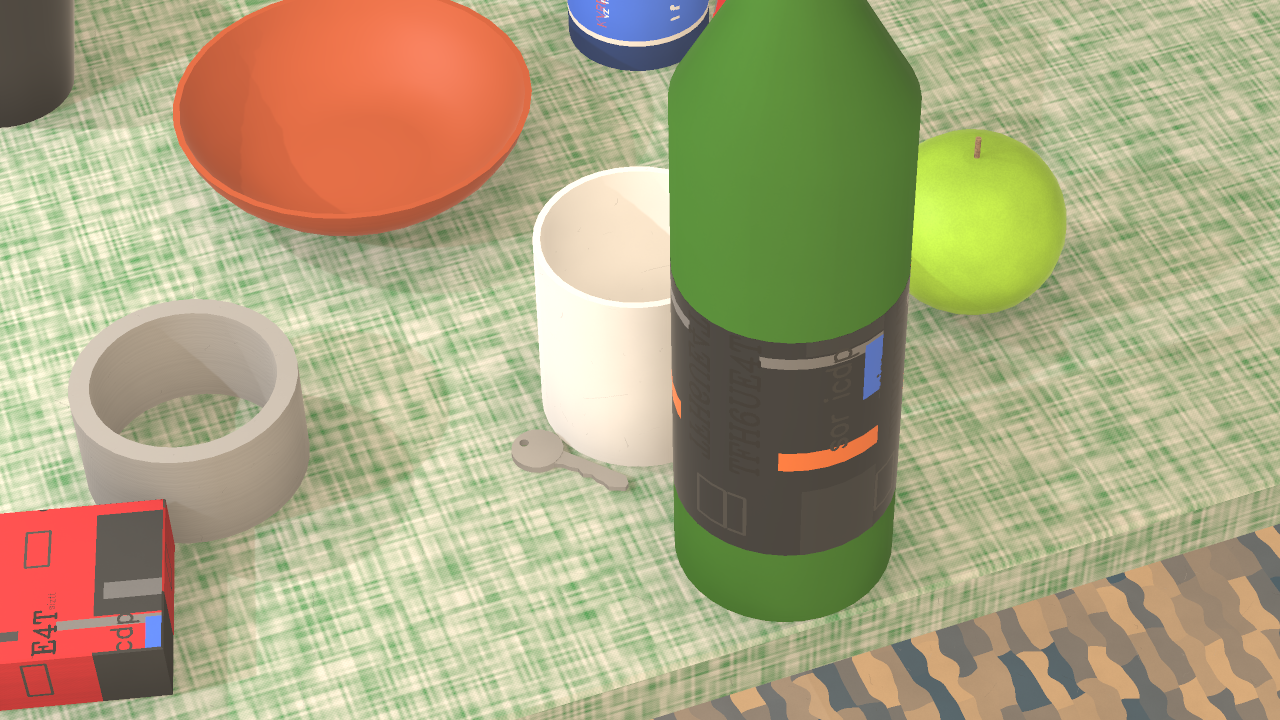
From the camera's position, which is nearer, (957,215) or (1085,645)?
(957,215)

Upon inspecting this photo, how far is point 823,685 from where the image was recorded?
6.181 feet

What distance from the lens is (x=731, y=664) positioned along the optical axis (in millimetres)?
1131

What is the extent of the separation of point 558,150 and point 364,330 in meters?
0.143

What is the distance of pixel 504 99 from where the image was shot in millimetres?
1322

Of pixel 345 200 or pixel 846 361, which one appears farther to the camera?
pixel 345 200

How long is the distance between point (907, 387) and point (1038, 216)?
91mm

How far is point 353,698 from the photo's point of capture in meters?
1.111

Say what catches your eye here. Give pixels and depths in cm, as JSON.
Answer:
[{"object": "bowl", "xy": [352, 111], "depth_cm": 135.0}, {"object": "key", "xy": [553, 455], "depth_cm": 119.4}]

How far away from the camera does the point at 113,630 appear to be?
1.098 m

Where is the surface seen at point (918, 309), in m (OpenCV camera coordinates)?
(0.121, -0.022, 1.255)

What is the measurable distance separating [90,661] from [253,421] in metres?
0.119

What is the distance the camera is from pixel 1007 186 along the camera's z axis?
1204 mm

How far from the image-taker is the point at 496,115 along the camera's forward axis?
1.322 meters

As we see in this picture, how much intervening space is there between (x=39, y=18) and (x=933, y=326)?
429mm

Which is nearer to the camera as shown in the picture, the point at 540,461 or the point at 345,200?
the point at 540,461

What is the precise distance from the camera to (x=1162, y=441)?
3.930 feet

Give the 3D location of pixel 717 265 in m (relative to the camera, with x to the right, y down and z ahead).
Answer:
(0.027, -0.033, 1.009)
